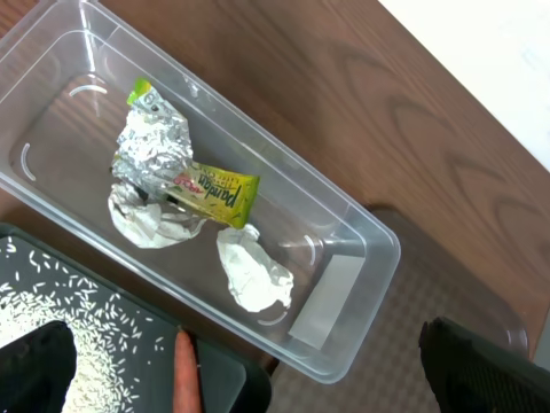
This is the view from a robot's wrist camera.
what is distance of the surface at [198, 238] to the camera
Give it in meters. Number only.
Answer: 0.343
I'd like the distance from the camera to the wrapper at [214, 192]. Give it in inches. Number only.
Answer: 12.5
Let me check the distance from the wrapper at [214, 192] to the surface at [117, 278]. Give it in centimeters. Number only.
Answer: 11.4
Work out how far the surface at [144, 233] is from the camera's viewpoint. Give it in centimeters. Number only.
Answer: 29.8
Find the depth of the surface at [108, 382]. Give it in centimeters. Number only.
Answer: 30.2
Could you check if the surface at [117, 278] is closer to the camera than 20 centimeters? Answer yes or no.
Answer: No
